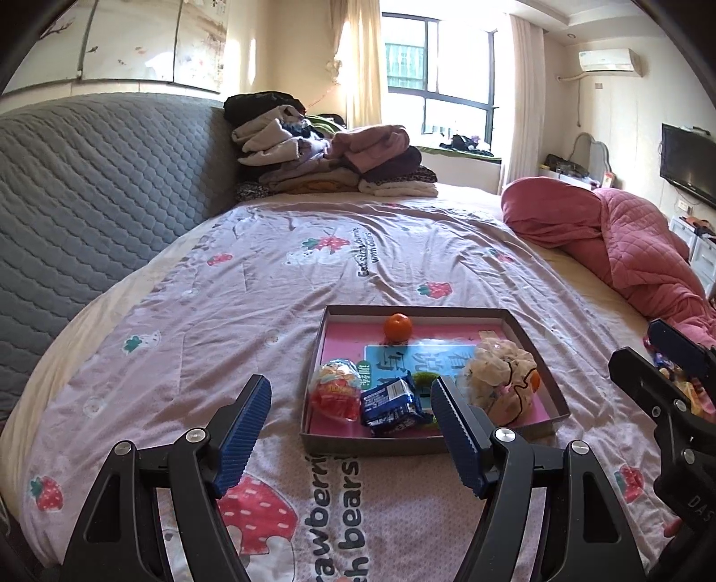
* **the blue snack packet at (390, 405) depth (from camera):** 0.255m
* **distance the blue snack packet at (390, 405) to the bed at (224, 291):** 0.390m
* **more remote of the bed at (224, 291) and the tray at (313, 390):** the bed
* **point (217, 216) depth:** 1.001m
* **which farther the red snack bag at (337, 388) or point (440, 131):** point (440, 131)
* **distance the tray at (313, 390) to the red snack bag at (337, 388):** 0.027m
